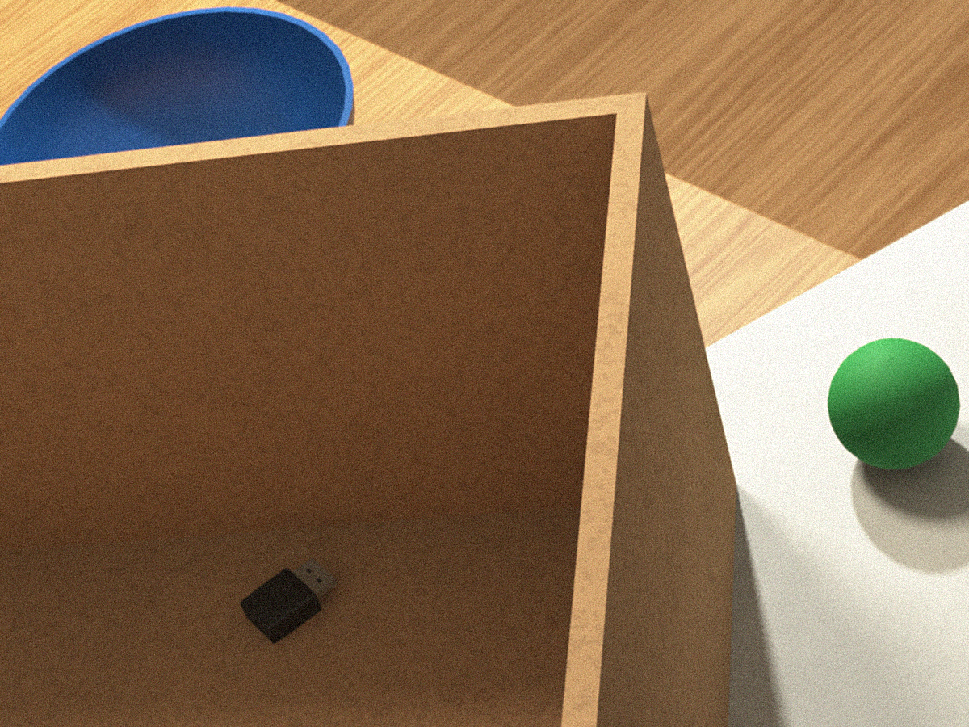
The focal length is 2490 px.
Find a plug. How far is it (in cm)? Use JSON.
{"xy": [287, 599], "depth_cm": 82.5}
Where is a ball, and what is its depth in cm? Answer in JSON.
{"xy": [893, 403], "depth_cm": 79.2}
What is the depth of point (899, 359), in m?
0.80
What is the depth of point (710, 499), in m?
0.77
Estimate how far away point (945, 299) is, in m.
0.87
